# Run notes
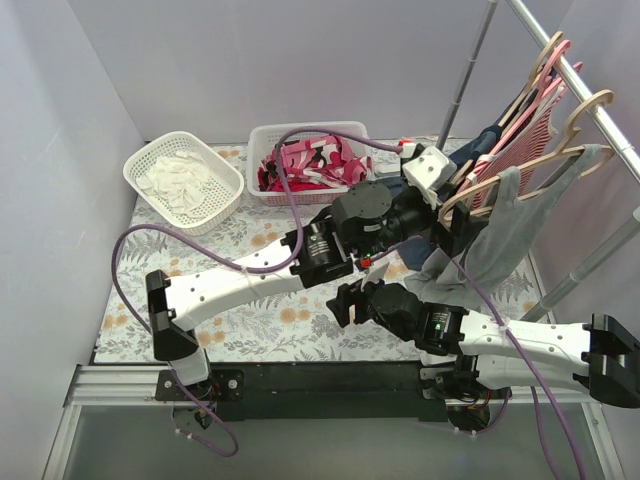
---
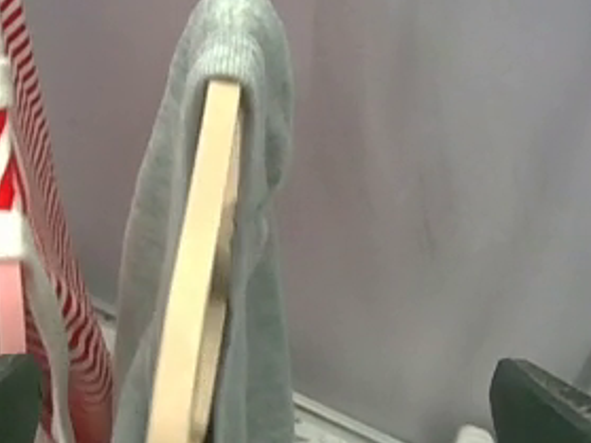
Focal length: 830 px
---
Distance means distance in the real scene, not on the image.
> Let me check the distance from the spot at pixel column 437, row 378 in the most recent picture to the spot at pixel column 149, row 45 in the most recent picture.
33.3 centimeters
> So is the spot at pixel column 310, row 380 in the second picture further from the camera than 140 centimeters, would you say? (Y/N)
N
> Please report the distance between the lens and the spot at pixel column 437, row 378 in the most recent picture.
65.4 centimeters
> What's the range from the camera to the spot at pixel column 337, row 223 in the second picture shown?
60.6 centimeters
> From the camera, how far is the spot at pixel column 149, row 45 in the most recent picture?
58.3 centimeters
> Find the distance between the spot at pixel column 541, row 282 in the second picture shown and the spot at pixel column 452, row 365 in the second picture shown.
11.2 centimeters
